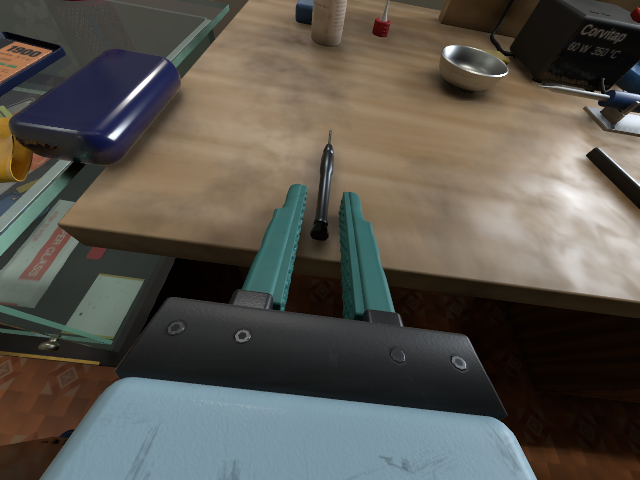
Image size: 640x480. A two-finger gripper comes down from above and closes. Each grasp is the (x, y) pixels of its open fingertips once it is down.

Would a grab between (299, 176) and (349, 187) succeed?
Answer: Yes

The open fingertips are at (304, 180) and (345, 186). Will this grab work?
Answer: Yes

